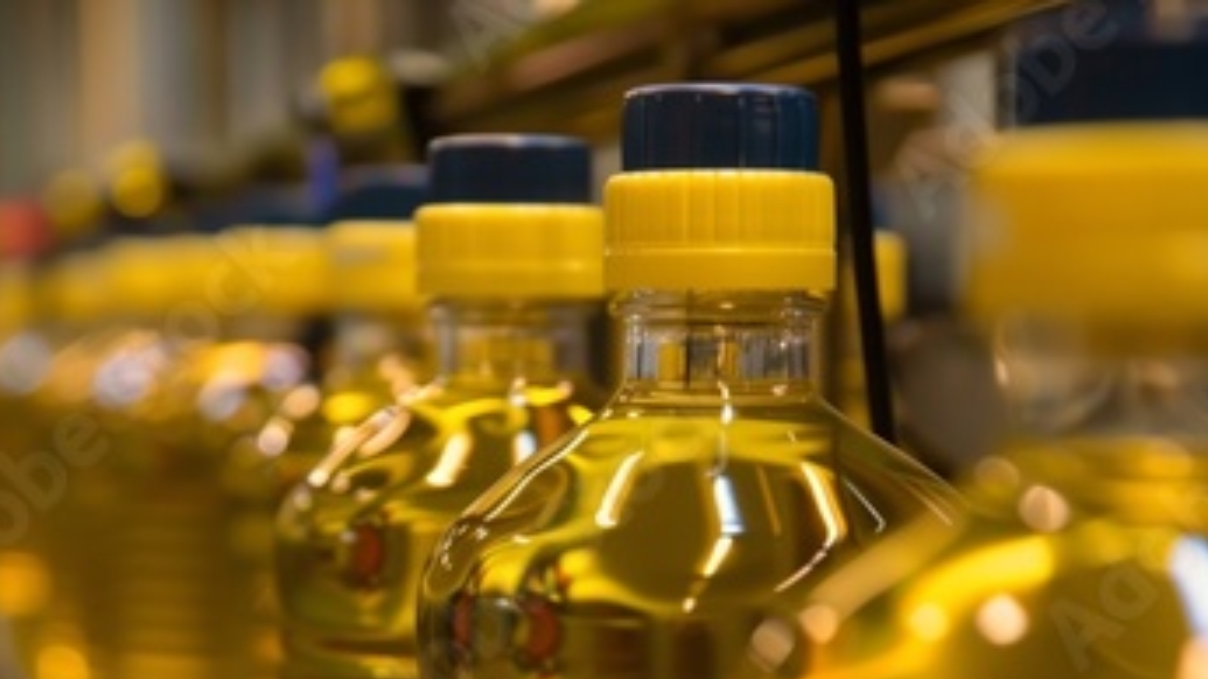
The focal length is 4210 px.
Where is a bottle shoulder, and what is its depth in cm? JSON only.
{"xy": [1104, 610], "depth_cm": 51.0}
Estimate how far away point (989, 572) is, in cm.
51.8
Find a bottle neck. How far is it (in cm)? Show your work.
Pixel: (719, 344)
Edge pixels: (625, 344), (821, 344)
Apparent size = 821 − 625 = 196 px
Physical size ≈ 3.1 cm
Depth = focal length × physical size / apparent size = 4210 × 3.1 / 196 = 66.6 cm
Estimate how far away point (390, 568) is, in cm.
83.1
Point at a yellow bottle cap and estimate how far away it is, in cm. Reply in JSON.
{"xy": [1157, 225], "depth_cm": 48.0}
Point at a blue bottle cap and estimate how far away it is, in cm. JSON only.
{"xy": [1160, 78], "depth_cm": 49.1}
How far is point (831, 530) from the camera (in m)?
0.654
